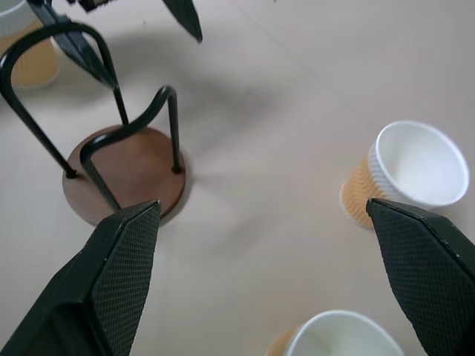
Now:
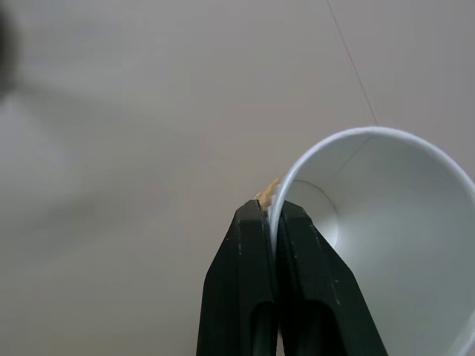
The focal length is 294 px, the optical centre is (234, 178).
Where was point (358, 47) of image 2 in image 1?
[354, 92]
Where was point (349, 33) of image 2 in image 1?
[345, 86]
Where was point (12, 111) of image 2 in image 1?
[195, 188]
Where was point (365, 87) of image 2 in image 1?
[369, 112]
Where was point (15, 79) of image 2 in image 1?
[191, 173]
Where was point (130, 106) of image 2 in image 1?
[247, 168]
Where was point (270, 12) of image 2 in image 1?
[295, 94]
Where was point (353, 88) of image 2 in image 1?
[362, 116]
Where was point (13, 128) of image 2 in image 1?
[199, 196]
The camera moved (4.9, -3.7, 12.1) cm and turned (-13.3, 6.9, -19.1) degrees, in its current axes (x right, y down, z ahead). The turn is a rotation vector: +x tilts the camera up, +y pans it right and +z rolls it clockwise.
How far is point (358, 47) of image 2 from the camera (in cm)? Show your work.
Same point in image 1: (354, 92)
Lens distortion: small
Corrected for the turn = (354, 92) rotated by (13.3, -6.9, 19.1) degrees = (356, 61)
Disparity in y = 61 - 47 = 14 px
Pixels from centre = 61 - 178 = -117 px
Depth = (focal length * move down - pixels from centre * move ahead) / disparity = (294 * (-3.7) - (-117) * 12.1) / 14 = (-1087.8 - (-1415.7)) / 14 = 327.9 / 14 = 23.4 cm
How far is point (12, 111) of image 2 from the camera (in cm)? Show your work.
Same point in image 1: (195, 188)
Lens distortion: small
Corrected for the turn = (195, 188) rotated by (13.3, -6.9, 19.1) degrees = (168, 99)
Disparity in x = 168 - 12 = 156 px
Pixels from centre = 168 - 234 = -66 px
Depth = (focal length * move right - pixels from centre * move ahead) / disparity = (294 * 4.9 - (-66) * 12.1) / 156 = (1440.6 - (-798.6)) / 156 = 2239.2 / 156 = 14.4 cm
